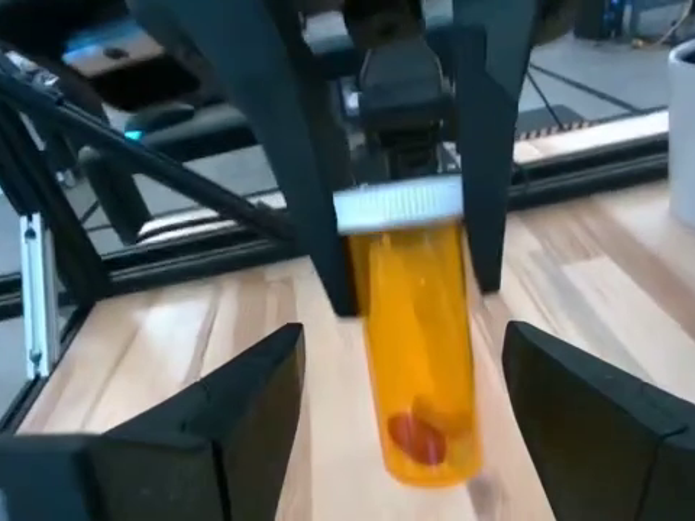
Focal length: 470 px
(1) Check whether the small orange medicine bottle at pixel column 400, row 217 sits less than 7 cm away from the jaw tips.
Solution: Yes
